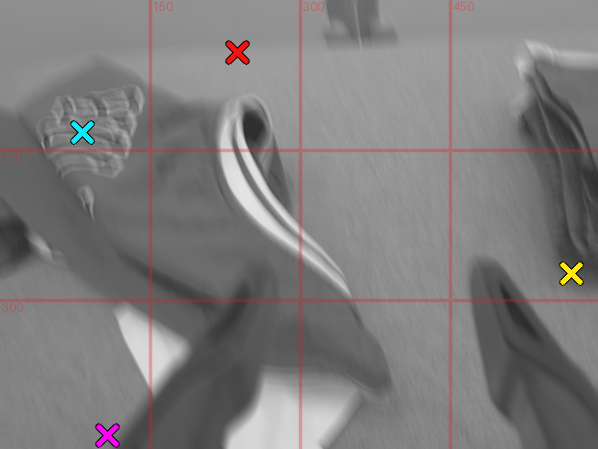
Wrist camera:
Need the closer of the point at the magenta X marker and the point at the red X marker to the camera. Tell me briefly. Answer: Should be the point at the magenta X marker.
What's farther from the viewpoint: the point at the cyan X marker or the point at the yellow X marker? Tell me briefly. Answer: the point at the cyan X marker
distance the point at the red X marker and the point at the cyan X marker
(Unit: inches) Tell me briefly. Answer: It's about 8.2 inches.
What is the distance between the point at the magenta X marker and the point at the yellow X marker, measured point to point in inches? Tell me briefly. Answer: I get 9.6 inches.
